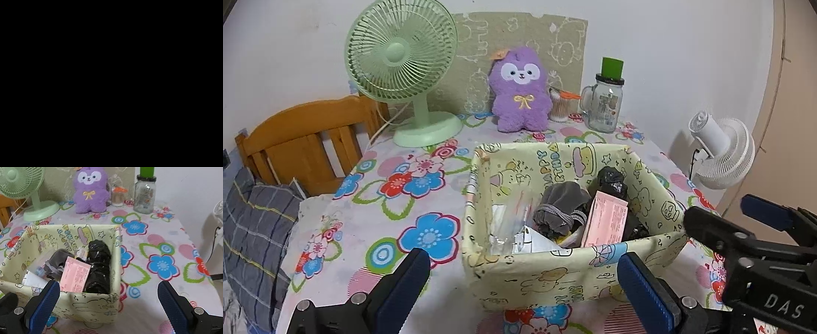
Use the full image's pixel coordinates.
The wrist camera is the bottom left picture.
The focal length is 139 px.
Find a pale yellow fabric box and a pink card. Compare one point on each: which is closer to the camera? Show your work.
Pale yellow fabric box: pixel (86, 304), depth ~ 15.4 cm
Pink card: pixel (75, 275), depth ~ 20.6 cm
Compare the depths: 15.4 < 20.6
Closer: pale yellow fabric box
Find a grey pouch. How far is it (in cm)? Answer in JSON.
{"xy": [55, 264], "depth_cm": 22.0}
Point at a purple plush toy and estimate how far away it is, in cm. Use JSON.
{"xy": [90, 189], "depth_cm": 48.1}
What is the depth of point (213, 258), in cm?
86.1
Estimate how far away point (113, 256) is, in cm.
21.3
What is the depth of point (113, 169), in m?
0.537
